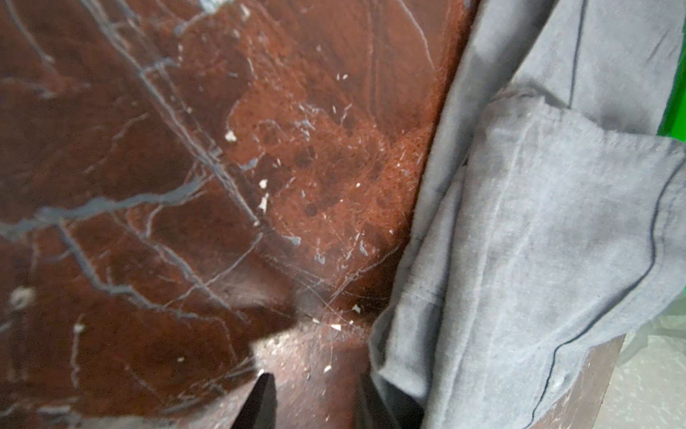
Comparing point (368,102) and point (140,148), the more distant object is point (368,102).
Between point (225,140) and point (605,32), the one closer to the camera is point (225,140).
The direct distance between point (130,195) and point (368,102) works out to 79 millimeters.
